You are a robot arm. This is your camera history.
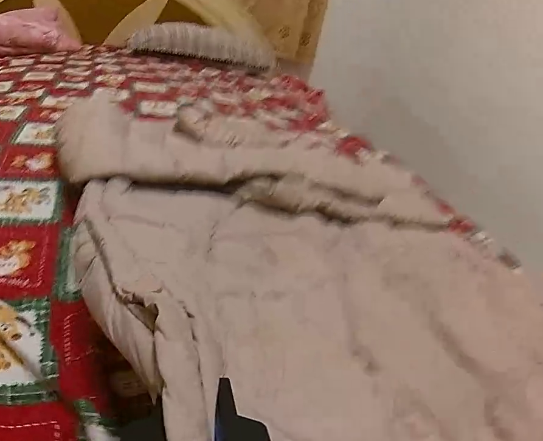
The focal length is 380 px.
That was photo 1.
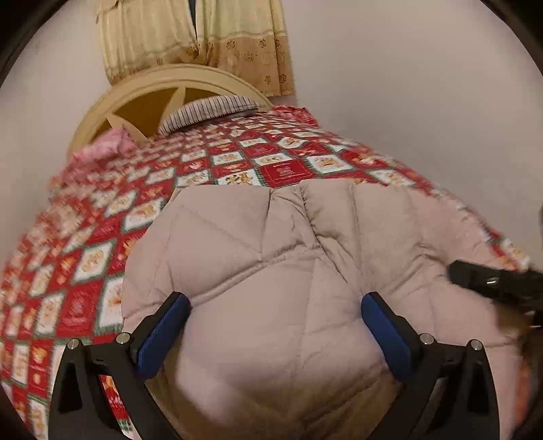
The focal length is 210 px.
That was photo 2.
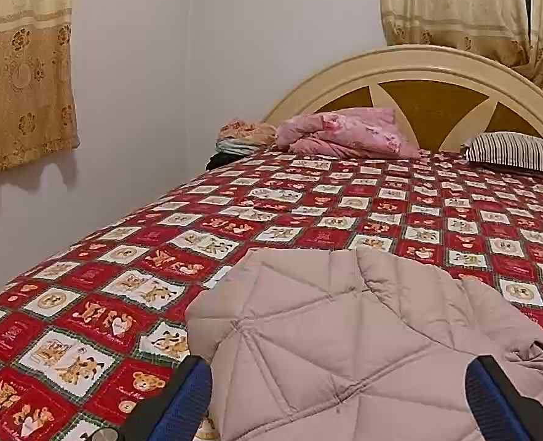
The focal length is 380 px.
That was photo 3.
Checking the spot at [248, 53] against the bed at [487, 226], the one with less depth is the bed at [487, 226].
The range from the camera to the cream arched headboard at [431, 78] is 1.70 m.
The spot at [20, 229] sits 1.36 m from the camera.
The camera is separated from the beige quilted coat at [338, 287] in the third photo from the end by 0.29 m.
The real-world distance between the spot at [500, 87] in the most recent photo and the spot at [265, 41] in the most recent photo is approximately 1.32 m.
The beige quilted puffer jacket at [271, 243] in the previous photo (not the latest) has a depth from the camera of 0.12 m.
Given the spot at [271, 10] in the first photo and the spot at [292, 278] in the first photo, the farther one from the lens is the spot at [271, 10] in the first photo.
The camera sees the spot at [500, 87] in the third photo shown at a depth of 1.56 m.
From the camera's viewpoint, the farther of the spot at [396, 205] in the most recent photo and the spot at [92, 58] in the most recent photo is the spot at [92, 58] in the most recent photo.
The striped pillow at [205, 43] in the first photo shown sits 1.46 m from the camera.
